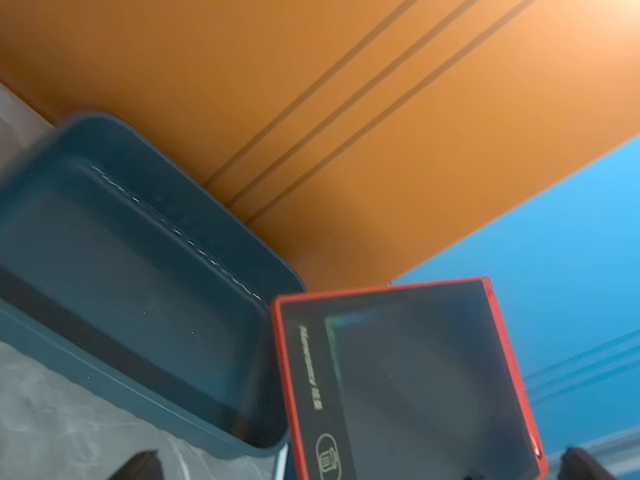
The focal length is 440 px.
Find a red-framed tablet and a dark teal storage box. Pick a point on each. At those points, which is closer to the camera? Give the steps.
Red-framed tablet: at (403, 385), depth: about 26.2 cm
Dark teal storage box: at (101, 265), depth: about 46.4 cm
Compare the depths: 26.2 < 46.4
Answer: red-framed tablet
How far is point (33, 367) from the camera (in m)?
0.375
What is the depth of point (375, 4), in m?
0.440
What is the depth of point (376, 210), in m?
0.586
